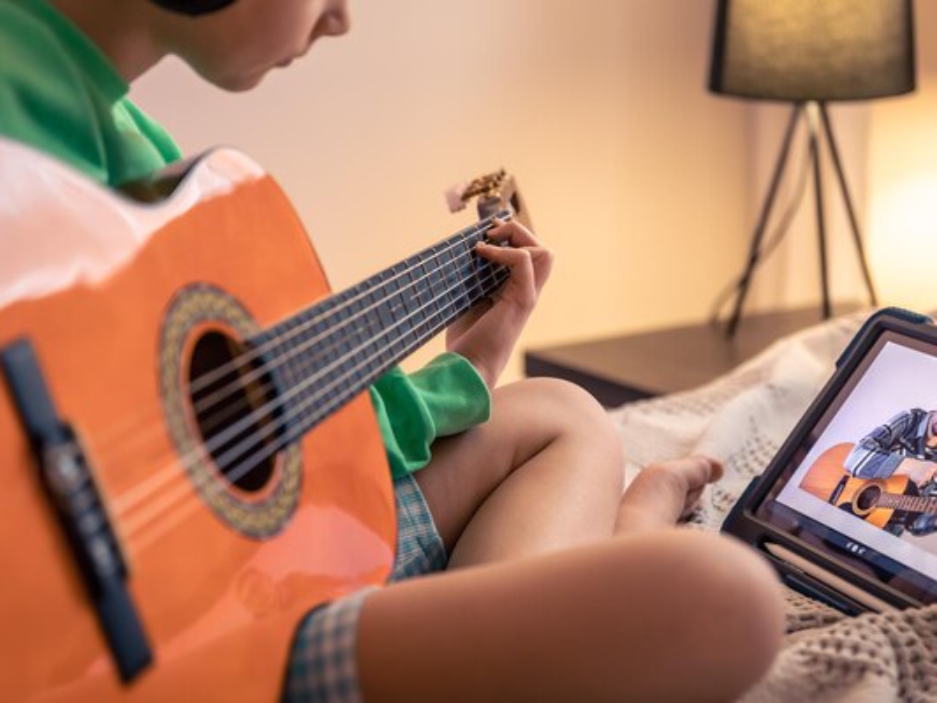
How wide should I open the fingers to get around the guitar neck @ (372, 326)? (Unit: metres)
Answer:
0.05 metres.
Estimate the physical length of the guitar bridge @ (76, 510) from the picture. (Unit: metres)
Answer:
0.17 metres.
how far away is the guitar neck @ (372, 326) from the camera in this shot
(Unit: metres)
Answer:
1.34 metres.
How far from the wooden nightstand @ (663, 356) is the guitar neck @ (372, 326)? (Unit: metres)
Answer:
1.02 metres.
